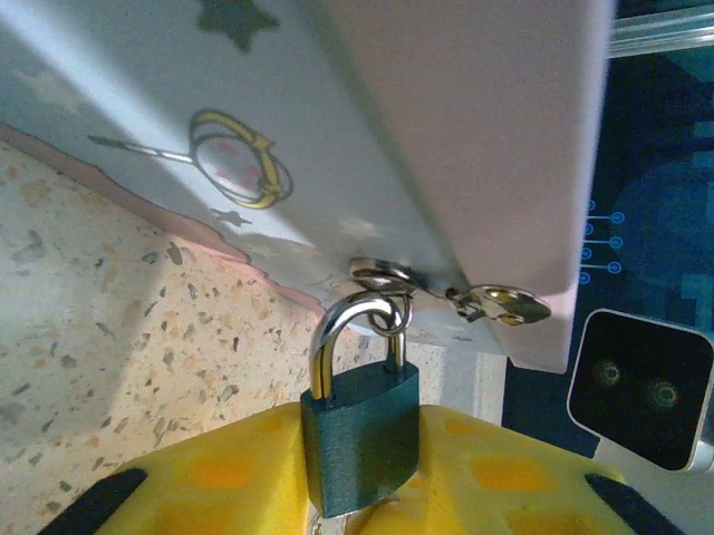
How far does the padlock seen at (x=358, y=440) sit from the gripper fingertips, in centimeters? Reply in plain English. Measured at the fingertips, my distance to the padlock seen at (x=358, y=440) is 1.2 cm.
